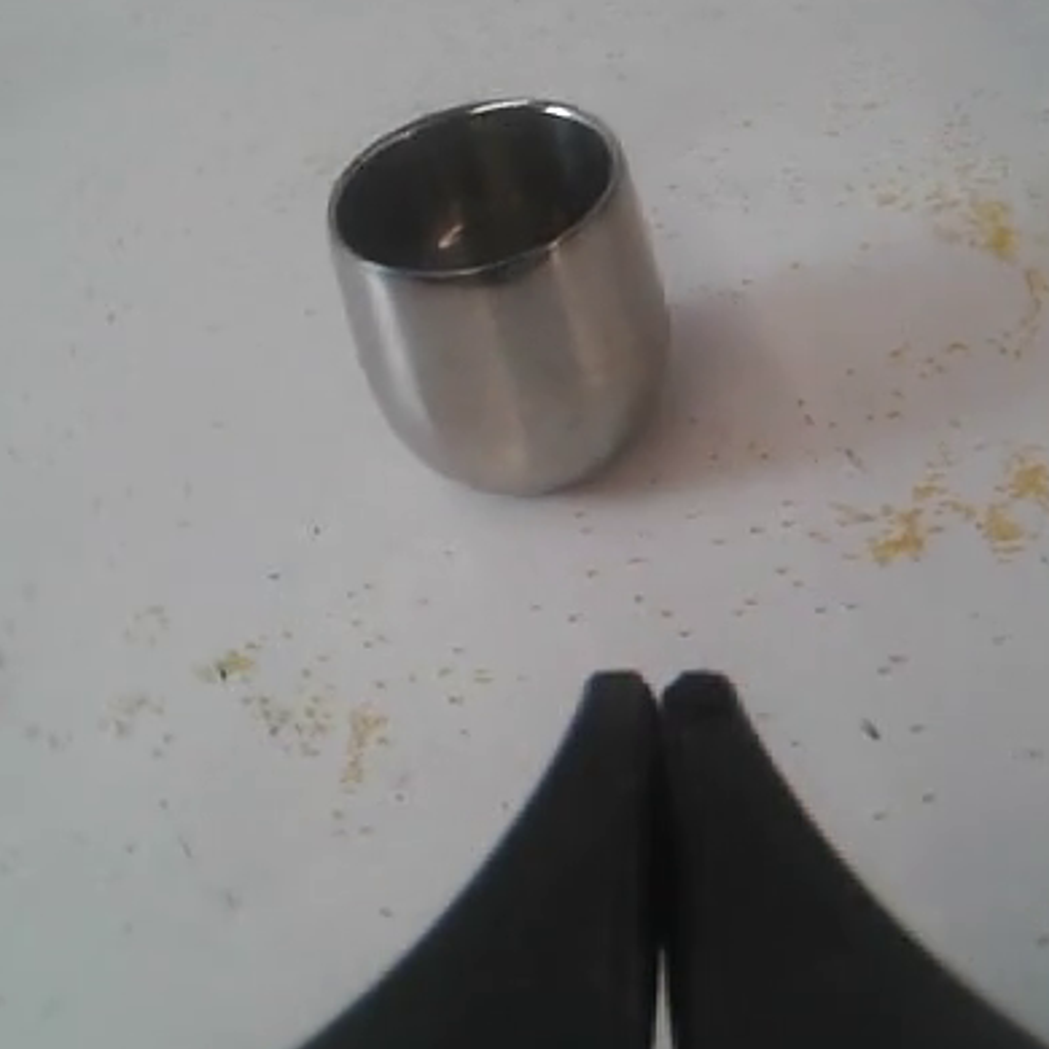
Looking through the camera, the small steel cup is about 27.4 centimetres away.
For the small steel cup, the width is 7.0 centimetres.
